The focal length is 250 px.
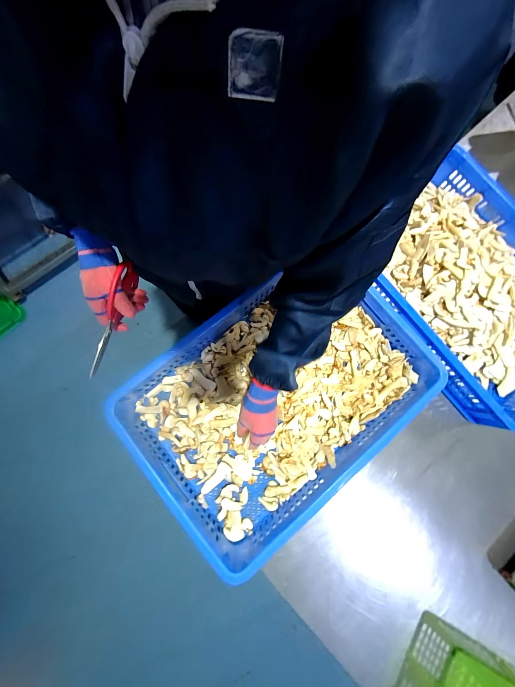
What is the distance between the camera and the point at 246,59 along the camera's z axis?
120 millimetres

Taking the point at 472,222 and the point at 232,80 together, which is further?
the point at 472,222

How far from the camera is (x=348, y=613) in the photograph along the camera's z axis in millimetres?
530

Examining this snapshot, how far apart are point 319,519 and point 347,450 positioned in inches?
6.47

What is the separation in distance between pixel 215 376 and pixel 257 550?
1.120ft

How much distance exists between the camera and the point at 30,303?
1421 mm

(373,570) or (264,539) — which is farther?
(373,570)

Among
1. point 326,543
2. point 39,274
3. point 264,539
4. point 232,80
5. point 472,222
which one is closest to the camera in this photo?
point 232,80

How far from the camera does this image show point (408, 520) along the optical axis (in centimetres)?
56.6

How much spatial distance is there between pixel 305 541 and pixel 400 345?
0.489 metres

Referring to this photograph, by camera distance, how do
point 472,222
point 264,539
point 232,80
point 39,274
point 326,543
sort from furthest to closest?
point 39,274
point 472,222
point 326,543
point 264,539
point 232,80

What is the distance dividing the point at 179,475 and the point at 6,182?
6.446ft

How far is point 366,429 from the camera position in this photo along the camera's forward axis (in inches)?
21.83

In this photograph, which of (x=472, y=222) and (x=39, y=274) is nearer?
(x=472, y=222)

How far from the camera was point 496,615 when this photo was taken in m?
0.526

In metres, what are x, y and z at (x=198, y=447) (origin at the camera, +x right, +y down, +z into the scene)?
(-0.129, 0.225, 0.534)

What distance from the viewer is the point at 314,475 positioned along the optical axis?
527mm

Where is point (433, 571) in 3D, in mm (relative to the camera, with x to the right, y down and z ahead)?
(389, 504, 545)

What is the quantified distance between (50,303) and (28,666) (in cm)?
207.3

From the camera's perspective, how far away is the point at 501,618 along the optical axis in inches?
20.66

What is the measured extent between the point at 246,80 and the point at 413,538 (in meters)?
0.803

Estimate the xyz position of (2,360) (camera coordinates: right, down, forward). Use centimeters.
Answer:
(-147.0, 9.7, 142.3)

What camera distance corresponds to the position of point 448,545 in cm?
55.1
